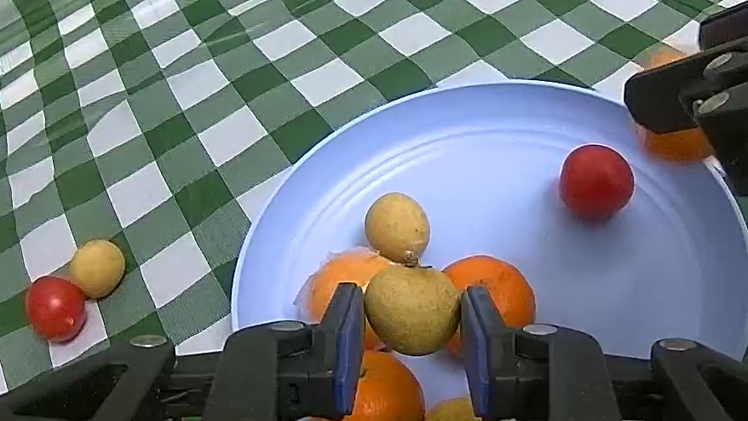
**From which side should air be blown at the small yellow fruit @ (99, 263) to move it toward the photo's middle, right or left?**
Left.

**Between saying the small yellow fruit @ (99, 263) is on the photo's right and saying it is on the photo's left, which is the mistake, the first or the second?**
The first.

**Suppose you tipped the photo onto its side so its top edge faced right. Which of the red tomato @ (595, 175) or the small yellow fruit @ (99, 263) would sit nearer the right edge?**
The red tomato.

